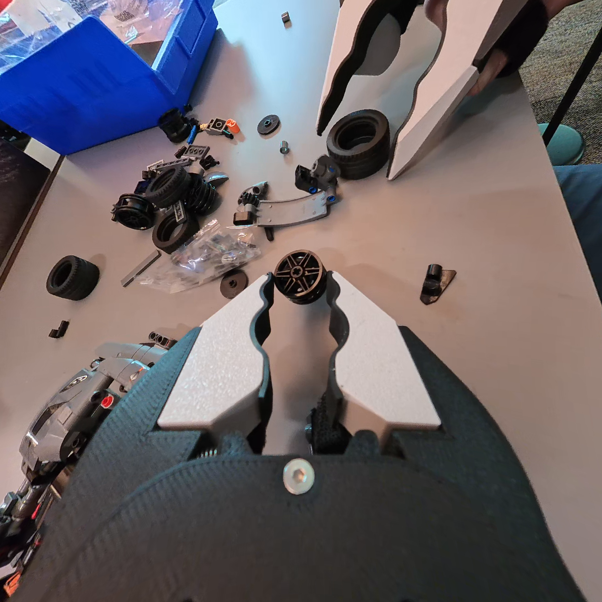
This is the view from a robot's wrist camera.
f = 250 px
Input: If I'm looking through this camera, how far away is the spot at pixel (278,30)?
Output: 30.5cm.
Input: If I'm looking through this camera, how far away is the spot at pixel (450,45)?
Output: 12.8cm.
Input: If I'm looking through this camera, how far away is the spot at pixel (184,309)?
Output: 20.8cm.
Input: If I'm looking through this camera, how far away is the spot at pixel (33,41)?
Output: 25.9cm.
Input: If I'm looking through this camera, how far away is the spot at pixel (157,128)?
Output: 33.2cm.
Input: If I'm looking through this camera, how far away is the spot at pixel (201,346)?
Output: 8.4cm.
